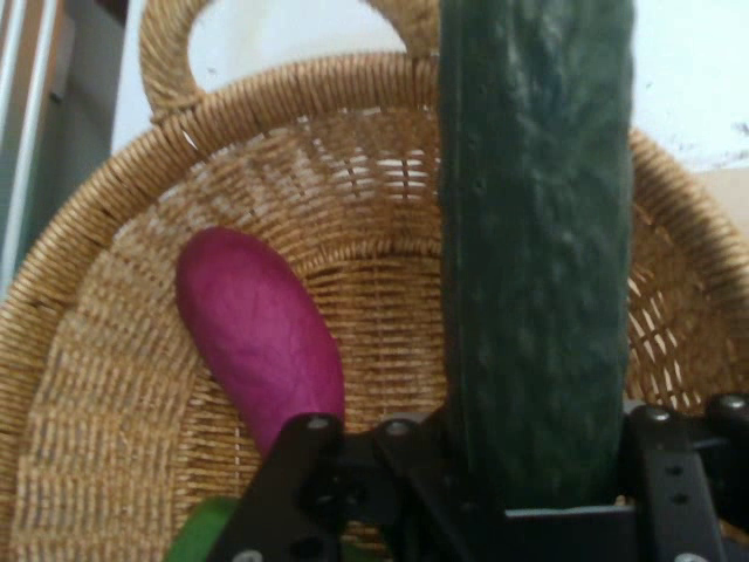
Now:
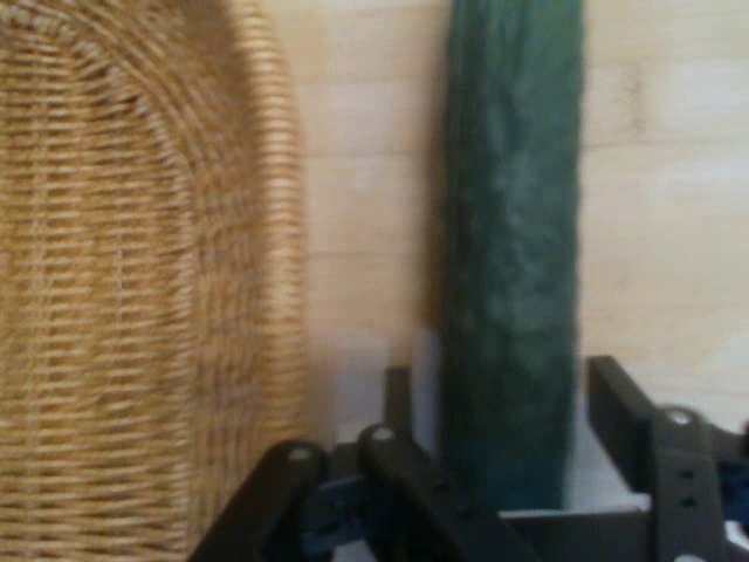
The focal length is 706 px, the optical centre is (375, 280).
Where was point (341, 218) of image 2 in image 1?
out of view
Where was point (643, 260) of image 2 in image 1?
out of view
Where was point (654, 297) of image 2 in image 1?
out of view
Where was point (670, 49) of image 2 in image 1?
out of view
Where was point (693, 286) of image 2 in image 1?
out of view
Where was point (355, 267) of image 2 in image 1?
out of view
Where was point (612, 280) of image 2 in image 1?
out of view
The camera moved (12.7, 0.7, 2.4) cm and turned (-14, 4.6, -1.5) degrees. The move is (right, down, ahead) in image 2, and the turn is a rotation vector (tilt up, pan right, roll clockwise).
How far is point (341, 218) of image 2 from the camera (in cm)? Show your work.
Match in image 1: out of view, so can't triangulate
Estimated depth: about 22.3 cm
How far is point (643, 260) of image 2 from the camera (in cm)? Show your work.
Match in image 1: out of view, so can't triangulate
Estimated depth: about 20.5 cm
